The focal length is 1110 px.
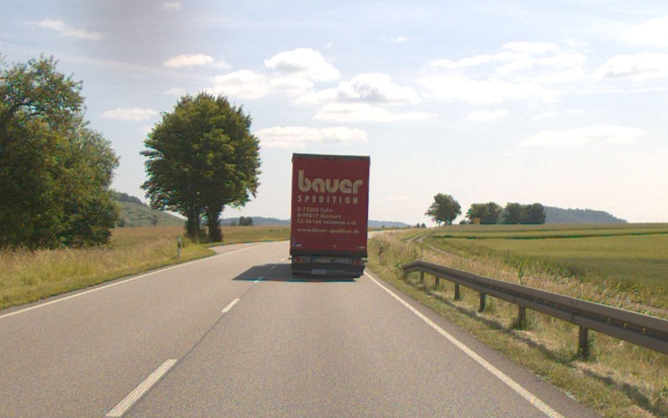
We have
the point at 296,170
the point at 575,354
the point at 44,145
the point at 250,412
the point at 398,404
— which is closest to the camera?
the point at 250,412

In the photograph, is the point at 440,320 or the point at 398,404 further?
the point at 440,320

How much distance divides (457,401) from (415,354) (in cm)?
395

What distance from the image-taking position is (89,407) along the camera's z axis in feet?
31.7

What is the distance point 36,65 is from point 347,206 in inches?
727

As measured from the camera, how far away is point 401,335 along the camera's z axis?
17.1 metres

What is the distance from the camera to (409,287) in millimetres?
30627

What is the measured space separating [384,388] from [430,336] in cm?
593

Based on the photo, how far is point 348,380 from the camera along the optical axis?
38.0 feet

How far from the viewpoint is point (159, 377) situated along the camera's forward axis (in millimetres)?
11636

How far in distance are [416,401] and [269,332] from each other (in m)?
6.92

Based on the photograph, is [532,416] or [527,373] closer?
[532,416]

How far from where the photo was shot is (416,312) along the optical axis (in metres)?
21.9

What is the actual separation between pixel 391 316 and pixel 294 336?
4.53 m

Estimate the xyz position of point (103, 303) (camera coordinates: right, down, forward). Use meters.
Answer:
(-4.83, 1.88, 23.24)

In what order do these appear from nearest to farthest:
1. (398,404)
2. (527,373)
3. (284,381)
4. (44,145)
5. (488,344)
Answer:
(398,404), (284,381), (527,373), (488,344), (44,145)

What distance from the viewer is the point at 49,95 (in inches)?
1838

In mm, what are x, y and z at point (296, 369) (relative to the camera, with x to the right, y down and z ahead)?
(-419, 1728, 12544)

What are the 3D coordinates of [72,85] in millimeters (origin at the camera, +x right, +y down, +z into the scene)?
(-10998, -4950, 47031)

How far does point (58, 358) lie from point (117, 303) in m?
9.66

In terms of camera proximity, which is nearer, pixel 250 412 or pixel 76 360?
pixel 250 412

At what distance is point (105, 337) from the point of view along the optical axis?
15930mm

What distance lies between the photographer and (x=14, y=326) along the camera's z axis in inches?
695
